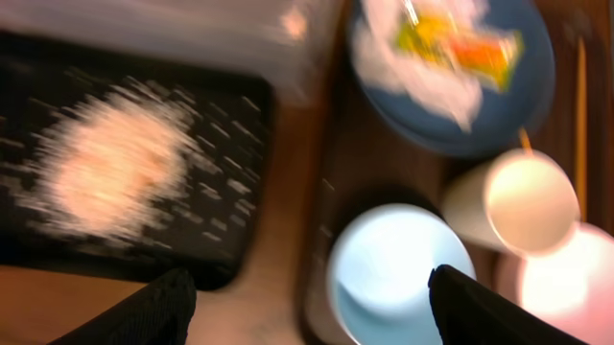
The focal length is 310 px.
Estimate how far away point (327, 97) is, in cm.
31.9
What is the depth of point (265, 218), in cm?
29.3
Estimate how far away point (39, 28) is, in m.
0.299
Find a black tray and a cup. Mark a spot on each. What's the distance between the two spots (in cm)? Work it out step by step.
Black tray: pixel (54, 72), depth ≈ 29.5 cm
Cup: pixel (510, 209), depth ≈ 27.3 cm
Offset in the image plane ≈ 44.1 cm
Depth offset = 29.5 − 27.3 = 2.2 cm
Distance = √(offset in the image plane² + depth offset²) = √(44.1² + 2.2²) = 44.2 cm
